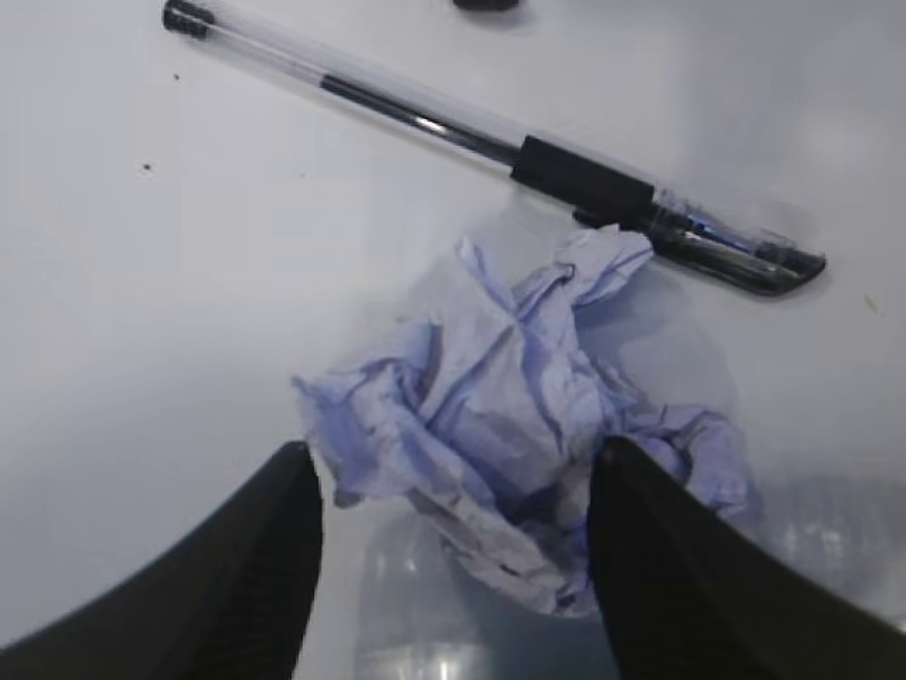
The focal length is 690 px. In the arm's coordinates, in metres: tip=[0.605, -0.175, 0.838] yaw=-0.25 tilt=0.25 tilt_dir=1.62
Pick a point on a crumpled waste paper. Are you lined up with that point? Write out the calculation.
Crumpled waste paper: at (517, 427)
Going straight down, the gripper lands at: (449, 459)
Offset right in the image ≈ 0.011 m
Offset up in the image ≈ 0.008 m
Image right, in the arm's axes = (cos(yaw), sin(yaw)) = (cos(-0.25), sin(-0.25)) = (0.969, -0.247)
Image up, in the arm's axes = (-sin(yaw), cos(yaw)) = (0.247, 0.969)
Move = offset right · image right + offset up · image up = 0.011 · (0.969, -0.247) + 0.008 · (0.247, 0.969) = (0.013, 0.005) m
Goal = tip + move = (0.605, -0.175) + (0.013, 0.005) = (0.618, -0.170) m
Distance to move = √(0.013² + 0.005²) = 0.014 m
Lined up (within 0.02 m)? 0.014 < 0.02, so yes
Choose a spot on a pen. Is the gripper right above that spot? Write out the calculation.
Pen: at (482, 142)
Going straight down, the gripper lands at: (449, 459)
Offset right in the image ≈ 0.004 m
Offset up in the image ≈ 0.057 m
Image right, in the arm's axes = (cos(yaw), sin(yaw)) = (cos(-0.25), sin(-0.25)) = (0.969, -0.247)
Image up, in the arm's axes = (-sin(yaw), cos(yaw)) = (0.247, 0.969)
Move = offset right · image right + offset up · image up = 0.004 · (0.969, -0.247) + 0.057 · (0.247, 0.969) = (0.018, 0.054) m
Goal = tip + move = (0.605, -0.175) + (0.018, 0.054) = (0.623, -0.121) m
Distance to move = √(0.018² + 0.054²) = 0.057 m
Lined up (within 0.02 m)? 0.057 ≥ 0.02, so no
